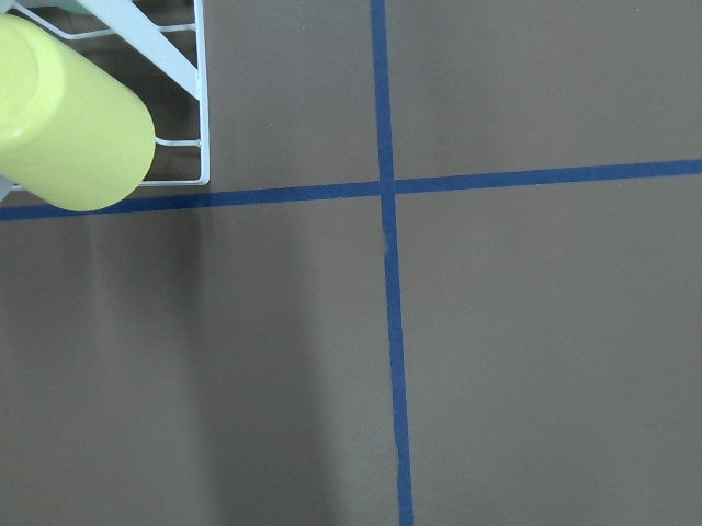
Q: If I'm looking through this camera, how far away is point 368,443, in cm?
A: Approx. 36 cm
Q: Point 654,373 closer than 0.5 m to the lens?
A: Yes
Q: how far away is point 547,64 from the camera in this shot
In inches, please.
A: Approx. 13 in
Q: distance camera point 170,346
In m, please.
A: Approx. 0.36 m
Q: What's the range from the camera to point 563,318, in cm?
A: Approx. 35 cm
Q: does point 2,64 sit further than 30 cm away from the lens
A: No
